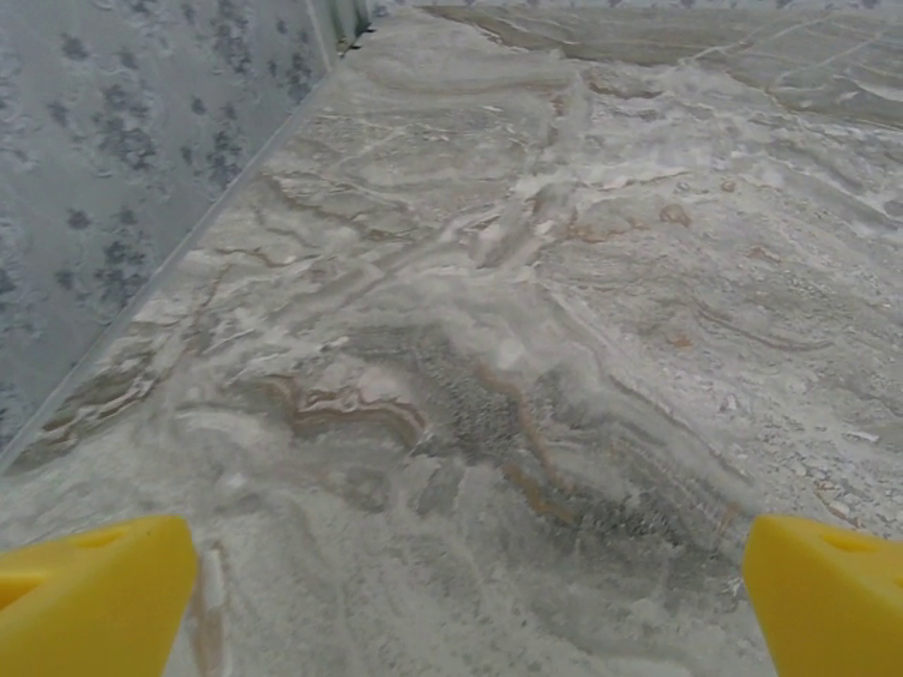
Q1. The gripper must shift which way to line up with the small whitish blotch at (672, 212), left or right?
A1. Right!

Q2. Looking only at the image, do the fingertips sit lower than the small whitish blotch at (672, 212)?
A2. Yes.

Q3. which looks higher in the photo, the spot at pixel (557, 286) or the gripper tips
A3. The spot at pixel (557, 286).

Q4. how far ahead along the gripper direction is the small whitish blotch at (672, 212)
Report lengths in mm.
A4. Approx. 195 mm.

